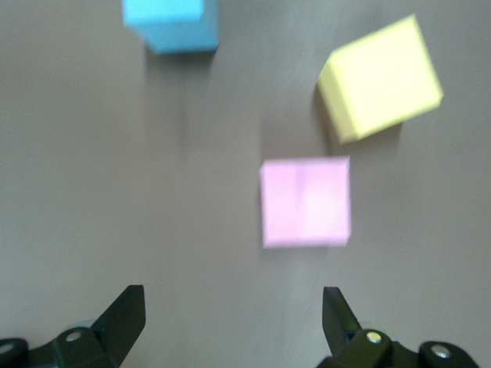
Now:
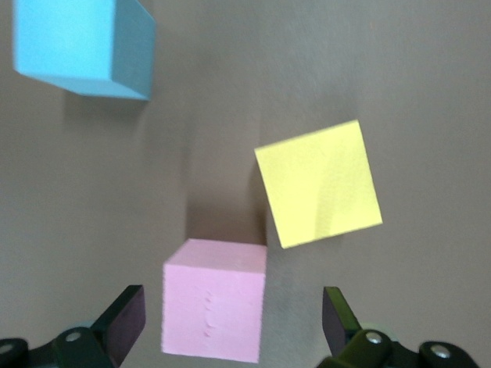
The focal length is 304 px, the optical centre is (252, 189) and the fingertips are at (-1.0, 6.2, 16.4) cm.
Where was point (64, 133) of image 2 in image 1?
[146, 89]
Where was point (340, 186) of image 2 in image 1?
[404, 73]
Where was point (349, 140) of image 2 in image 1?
[408, 32]
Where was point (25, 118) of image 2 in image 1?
[112, 80]
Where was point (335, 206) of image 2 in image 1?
[400, 90]
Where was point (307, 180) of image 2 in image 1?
[375, 72]
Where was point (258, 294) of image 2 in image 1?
[343, 178]
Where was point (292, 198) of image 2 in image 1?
[364, 89]
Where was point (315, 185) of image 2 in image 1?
[382, 75]
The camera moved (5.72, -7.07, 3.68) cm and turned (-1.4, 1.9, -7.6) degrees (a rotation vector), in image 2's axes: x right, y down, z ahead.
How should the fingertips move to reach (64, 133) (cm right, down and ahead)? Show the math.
Same point in image 1: (146, 89)
Lens distortion: small
With the camera's turn undone = (146, 89) rotated by (1.4, -1.9, 7.6) degrees = (149, 65)
Disparity in x = 149 - 64 = 85 px
Pixels from centre = 149 - 252 = -103 px
Depth = (focal length × move right - pixels from centre × move ahead) / disparity = (304 × 5.72 - (-103) × 3.68) / 85 = (1738.88 - (-379.04)) / 85 = 2117.92 / 85 = 24.9 cm
Right of the camera ≈ -15.6 cm
Down from the camera ≈ -4.6 cm
From the fingertips = (right, down, depth) - fingertips = (-15.6, -4.6, 24.9) - (-1.0, 6.2, 16.4) = (-14.6, -10.8, 8.5) cm
Between the fingers? no
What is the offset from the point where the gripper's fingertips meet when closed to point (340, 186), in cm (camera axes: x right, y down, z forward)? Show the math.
Same point in image 1: (404, 73)
Lens distortion: small
With the camera's turn undone = (404, 73) rotated by (1.4, -1.9, 7.6) degrees = (407, 87)
Disparity in y = 87 - 186 = -99 px
Pixels from centre = 87 - 189 = -102 px
Depth = (focal length × move down - pixels from centre × move ahead) / disparity = (304 × (-7.07) - (-102) × 3.68) / (-99) = (-2149.28 - (-375.36)) / (-99) = -1773.92 / (-99) = 17.9 cm
Right of the camera = (x - centre x) × depth / focal length = (340 - 252) × 17.9 / 304 = 5.2 cm
Down from the camera = (y - centre y) × depth / focal length = (186 - 189) × 17.9 / 304 = -0.2 cm
From the fingertips = (right, down, depth) - fingertips = (5.2, -0.2, 17.9) - (-1.0, 6.2, 16.4) = (6.2, -6.4, 1.5) cm
Between the fingers? no
